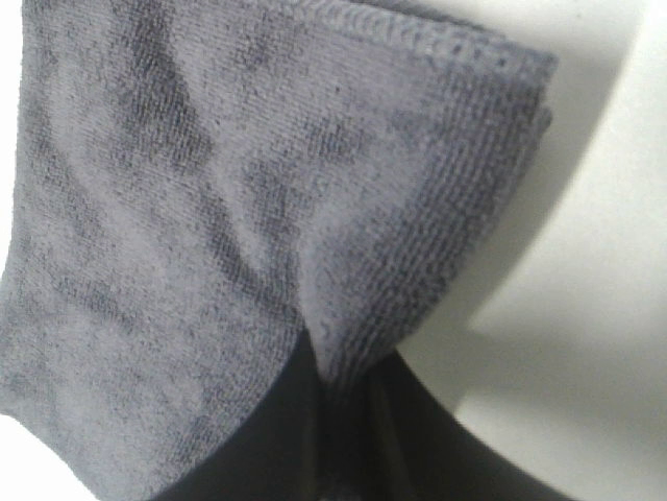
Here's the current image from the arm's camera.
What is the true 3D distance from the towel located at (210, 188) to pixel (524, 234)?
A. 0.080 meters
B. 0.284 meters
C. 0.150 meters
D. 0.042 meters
A

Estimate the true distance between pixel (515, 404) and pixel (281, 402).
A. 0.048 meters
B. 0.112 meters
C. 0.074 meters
C

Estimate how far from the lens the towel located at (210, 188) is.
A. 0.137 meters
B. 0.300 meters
A

